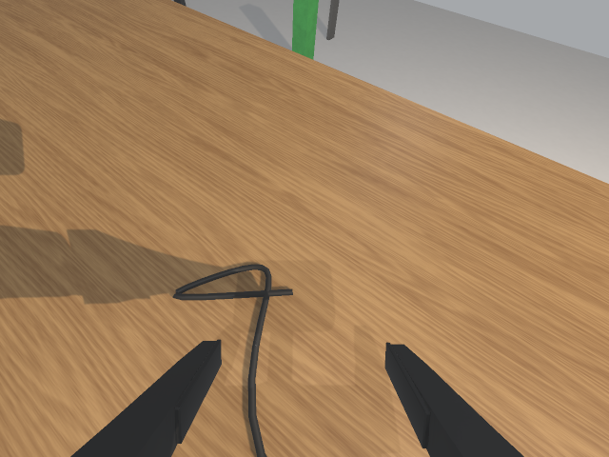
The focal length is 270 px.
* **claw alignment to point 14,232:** 22 cm left, 4 cm up
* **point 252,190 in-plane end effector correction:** 5 cm left, 8 cm up
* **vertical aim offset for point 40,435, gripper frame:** 5 cm down
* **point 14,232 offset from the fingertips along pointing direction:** 9 cm
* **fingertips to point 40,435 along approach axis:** 1 cm
